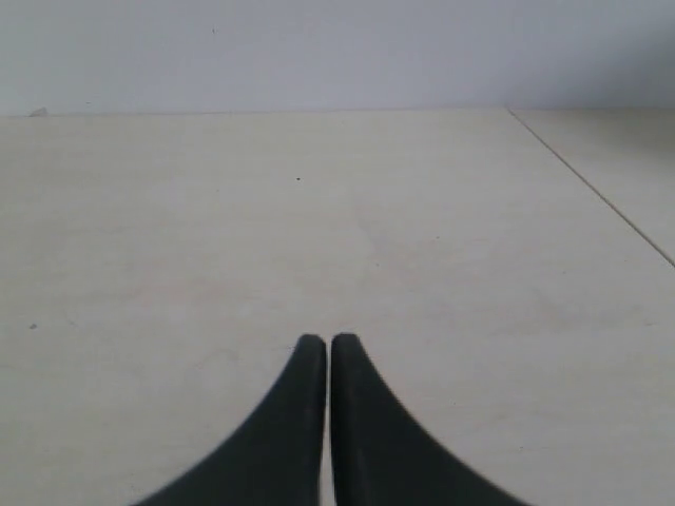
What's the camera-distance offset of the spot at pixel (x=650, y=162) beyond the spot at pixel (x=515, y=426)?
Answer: 28.4 centimeters
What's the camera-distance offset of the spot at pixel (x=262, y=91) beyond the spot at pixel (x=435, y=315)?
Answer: 27.7 centimeters
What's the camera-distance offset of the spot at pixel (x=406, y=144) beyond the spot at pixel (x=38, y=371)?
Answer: 28.1 centimeters
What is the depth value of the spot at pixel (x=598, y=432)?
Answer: 28.9 centimeters
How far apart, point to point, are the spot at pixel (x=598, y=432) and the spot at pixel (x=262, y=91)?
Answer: 50.8 centimeters
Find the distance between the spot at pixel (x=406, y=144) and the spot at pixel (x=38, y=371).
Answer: 42.1 centimeters
